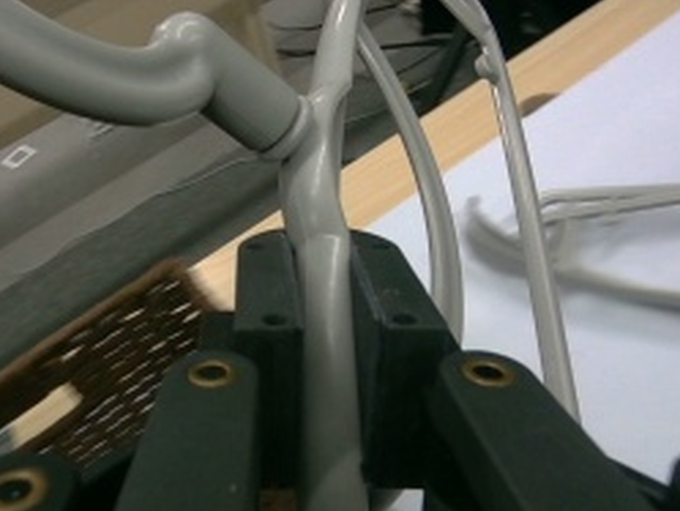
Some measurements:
Operator: how about the surface at <282, 110>, is it farther than 20 centimetres from the camera
Write 1 for yes and 0 for no.
Robot: 0
Operator: Tell me how far into the scene the surface at <135, 56> sits, measured from the camera. Spell it out.
Robot: Eight centimetres
Operator: Give me the range from the camera to the surface at <83, 12>. Spell it out.
Robot: One hundred thirty-seven centimetres
